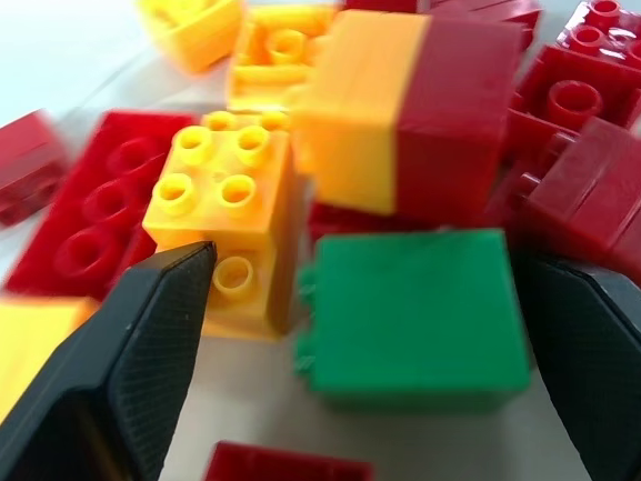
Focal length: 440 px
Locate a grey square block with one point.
not in view
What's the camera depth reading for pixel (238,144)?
0.106 meters
